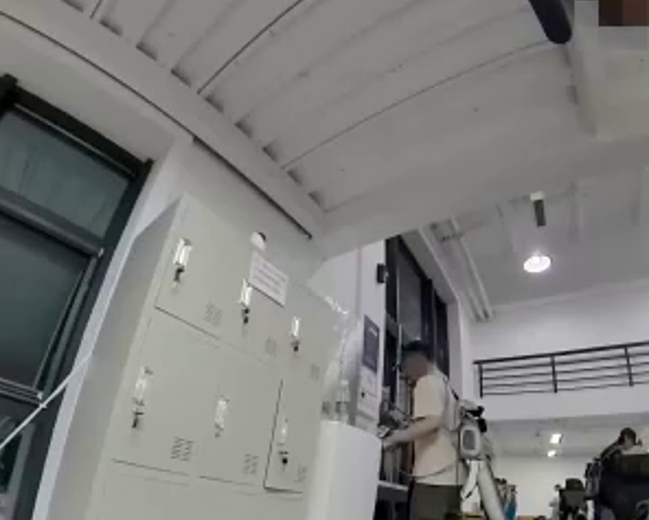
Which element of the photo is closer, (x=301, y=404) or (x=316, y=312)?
(x=301, y=404)

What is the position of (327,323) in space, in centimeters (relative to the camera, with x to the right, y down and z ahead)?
(2.2, 30.6, 162.7)

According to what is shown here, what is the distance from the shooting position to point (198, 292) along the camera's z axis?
103.0 cm

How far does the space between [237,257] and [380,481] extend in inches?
64.49

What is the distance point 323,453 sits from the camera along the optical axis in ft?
4.232

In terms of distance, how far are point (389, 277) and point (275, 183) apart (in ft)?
8.276

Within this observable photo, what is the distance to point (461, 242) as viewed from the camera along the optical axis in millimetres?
5981

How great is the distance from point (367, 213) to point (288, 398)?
61.92 inches

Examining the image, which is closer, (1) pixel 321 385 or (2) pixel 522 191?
(1) pixel 321 385

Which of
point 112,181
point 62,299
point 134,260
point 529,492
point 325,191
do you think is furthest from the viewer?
point 529,492

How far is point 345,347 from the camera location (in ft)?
5.883

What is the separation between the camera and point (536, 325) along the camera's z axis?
653.8 centimetres

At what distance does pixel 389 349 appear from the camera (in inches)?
156.28

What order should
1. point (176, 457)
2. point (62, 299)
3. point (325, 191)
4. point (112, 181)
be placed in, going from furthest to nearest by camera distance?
point (325, 191) → point (112, 181) → point (62, 299) → point (176, 457)

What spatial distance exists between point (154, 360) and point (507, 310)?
25.267ft

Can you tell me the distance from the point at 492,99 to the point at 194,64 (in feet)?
5.352

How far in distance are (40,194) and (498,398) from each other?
750.3cm

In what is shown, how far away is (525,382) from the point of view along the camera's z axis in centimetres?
601.2

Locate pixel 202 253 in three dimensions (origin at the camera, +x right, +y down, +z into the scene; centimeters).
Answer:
(-41.0, -3.6, 110.5)

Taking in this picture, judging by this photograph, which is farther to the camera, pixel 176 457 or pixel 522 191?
pixel 522 191

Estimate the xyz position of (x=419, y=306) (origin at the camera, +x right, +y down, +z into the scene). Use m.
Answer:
(1.626, 0.729, 5.745)

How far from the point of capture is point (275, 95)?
1973mm

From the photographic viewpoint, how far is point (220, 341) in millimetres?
1038
